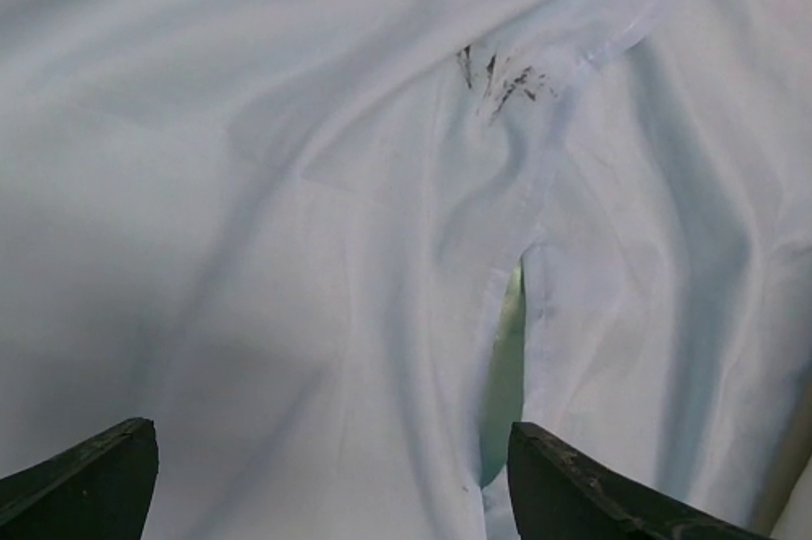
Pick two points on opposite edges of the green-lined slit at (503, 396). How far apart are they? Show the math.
True size ≈ 10.7 cm
Edge pixels: (489, 483), (523, 276)
Apparent size = √((523 - 489)² + (483 - 276)²) = 210 px
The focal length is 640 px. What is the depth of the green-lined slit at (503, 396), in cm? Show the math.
Depth = focal length · true size / apparent size = 640 · 10.7 / 210 = 32.6 cm
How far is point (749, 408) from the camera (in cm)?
37.3
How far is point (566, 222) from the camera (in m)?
0.30
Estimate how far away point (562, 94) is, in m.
0.29
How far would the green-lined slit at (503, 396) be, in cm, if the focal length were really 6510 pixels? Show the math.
Depth = focal length · true size / apparent size = 6510 · 10.7 / 210 = 331.7 cm
